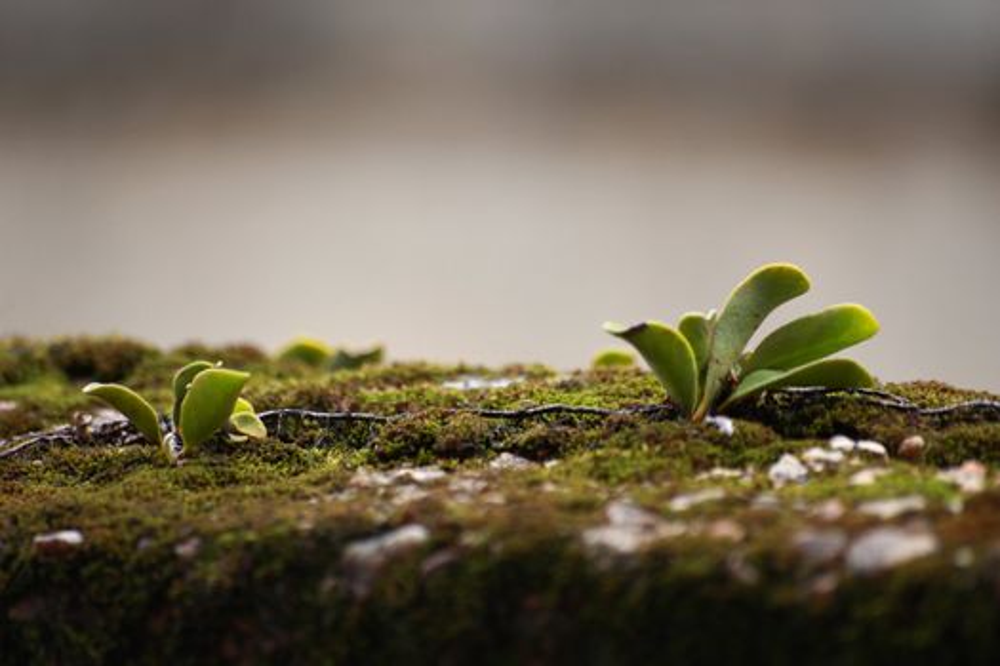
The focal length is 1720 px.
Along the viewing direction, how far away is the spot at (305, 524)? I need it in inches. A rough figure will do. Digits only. 10
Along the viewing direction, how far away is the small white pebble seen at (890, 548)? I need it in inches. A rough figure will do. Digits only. 8
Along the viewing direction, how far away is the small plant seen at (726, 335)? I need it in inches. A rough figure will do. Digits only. 11
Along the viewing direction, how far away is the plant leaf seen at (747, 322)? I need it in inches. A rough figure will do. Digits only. 11
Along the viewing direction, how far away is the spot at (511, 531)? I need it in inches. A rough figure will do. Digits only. 9
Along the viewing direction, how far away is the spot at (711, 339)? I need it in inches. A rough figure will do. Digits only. 11
